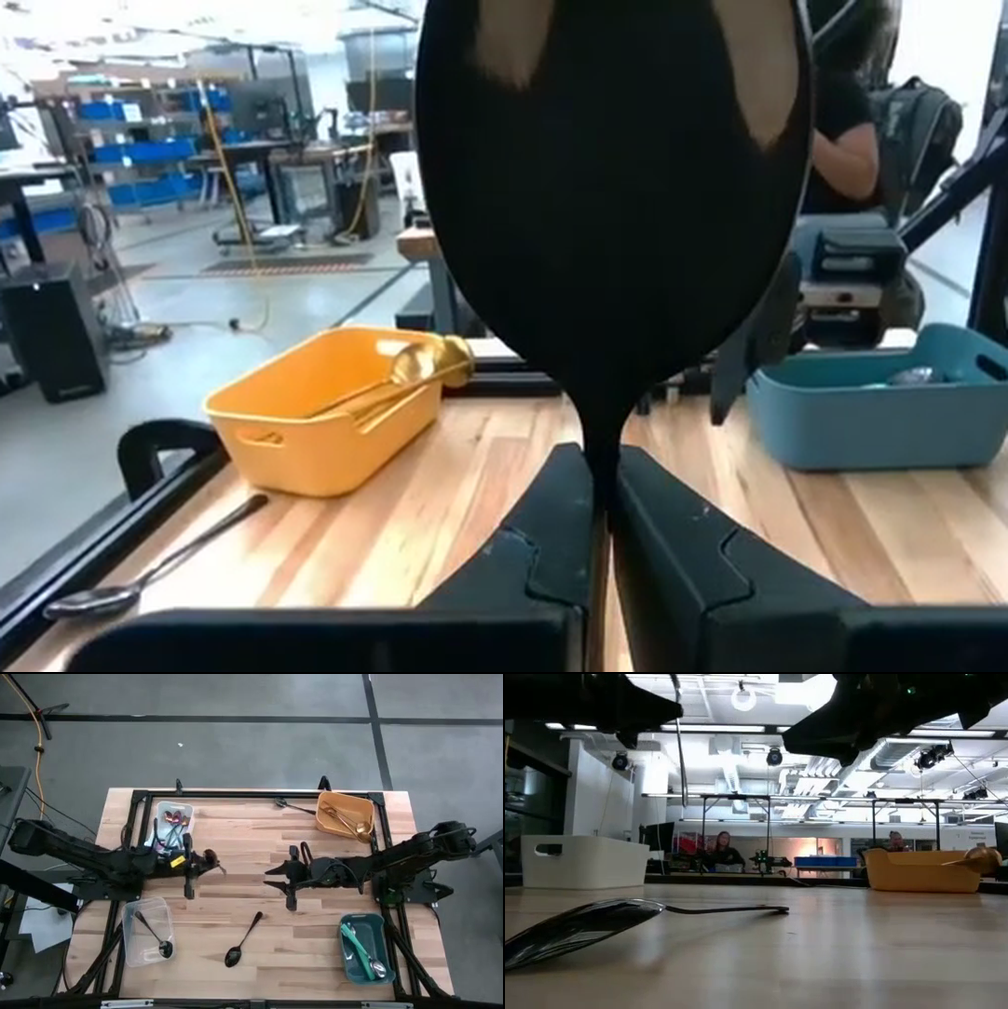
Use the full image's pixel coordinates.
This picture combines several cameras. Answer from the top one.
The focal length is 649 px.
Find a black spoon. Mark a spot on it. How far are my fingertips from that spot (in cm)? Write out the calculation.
Where the fingertips would meet: at (605, 476), depth ≈ 11.0 cm
Black spoon: at (605, 179), depth ≈ 9.0 cm
Ahead = object depth − fingertip depth = 9.0 − 11.0 = -2.0 cm
Right of the fingertips ≈ -0.2 cm
Down from the fingertips ≈ -4.5 cm
Straight-line distance = √(ahead² + right² + down²) = √((-2.0)² + (-0.2)² + (-4.5)²) = 4.9 cm
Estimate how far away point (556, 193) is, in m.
0.090
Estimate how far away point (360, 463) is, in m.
0.538
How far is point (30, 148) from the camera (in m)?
3.761
